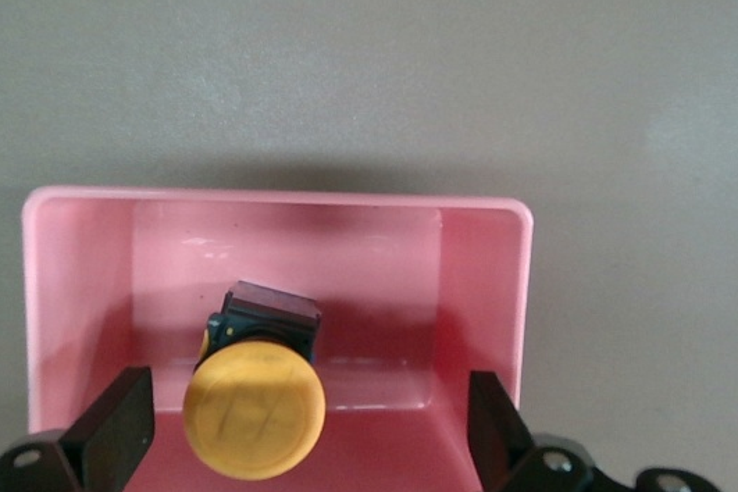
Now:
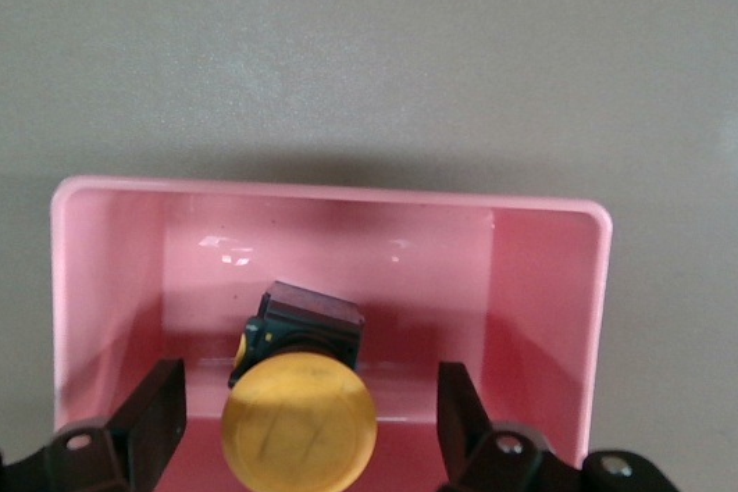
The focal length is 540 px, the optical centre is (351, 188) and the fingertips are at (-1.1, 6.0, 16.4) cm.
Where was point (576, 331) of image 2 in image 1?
[506, 319]
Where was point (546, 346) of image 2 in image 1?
[484, 334]
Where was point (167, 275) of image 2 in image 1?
[136, 278]
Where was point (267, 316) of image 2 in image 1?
[228, 312]
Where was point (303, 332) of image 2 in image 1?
[262, 326]
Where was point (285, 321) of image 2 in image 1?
[246, 316]
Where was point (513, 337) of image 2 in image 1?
[458, 326]
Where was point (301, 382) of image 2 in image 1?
[254, 367]
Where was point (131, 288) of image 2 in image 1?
[101, 291]
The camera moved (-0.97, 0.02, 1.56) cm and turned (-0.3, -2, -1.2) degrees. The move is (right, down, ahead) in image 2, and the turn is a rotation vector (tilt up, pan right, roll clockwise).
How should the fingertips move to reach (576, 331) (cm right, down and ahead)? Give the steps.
Same point in image 1: (506, 319)
Lens distortion: small
Corrected for the turn = (506, 319) rotated by (0.3, 2, 1.2) degrees = (524, 321)
Disparity in x = 524 − 576 = -52 px
Pixels from centre = 524 − 351 = 173 px
Depth = (focal length × move right − pixels from centre × move ahead) / disparity = (540 × (-0.97) − 173 × 1.56) / (-52) = (-523.8 − 269.88) / (-52) = -793.68 / (-52) = 15.3 cm
Right of the camera = (x − centre x) × depth / focal length = (576 − 351) × 15.3 / 540 = 6.4 cm
Down from the camera = (y − centre y) × depth / focal length = (331 − 188) × 15.3 / 540 = 4.1 cm
Offset = (right, down, depth) − fingertips = (6.4, 4.1, 15.3) − (-1.1, 6.0, 16.4) = (7.5, -1.9, -1.1) cm
Would the fingertips close on that exact spot? no
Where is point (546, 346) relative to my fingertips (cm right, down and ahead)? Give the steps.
Same point in image 1: (484, 334)
Lens distortion: small
Corrected for the turn = (484, 334) rotated by (0.3, 2, 1.2) degrees = (501, 335)
Disparity in x = 501 − 546 = -45 px
Pixels from centre = 501 − 351 = 150 px
Depth = (focal length × move right − pixels from centre × move ahead) / disparity = (540 × (-0.97) − 150 × 1.56) / (-45) = (-523.8 − 234) / (-45) = -757.8 / (-45) = 16.8 cm
Right of the camera = (x − centre x) × depth / focal length = (546 − 351) × 16.8 / 540 = 6.1 cm
Down from the camera = (y − centre y) × depth / focal length = (346 − 188) × 16.8 / 540 = 4.9 cm
Offset = (right, down, depth) − fingertips = (6.1, 4.9, 16.8) − (-1.1, 6.0, 16.4) = (7.2, -1.1, 0.4) cm
Would the fingertips close on that exact spot? no
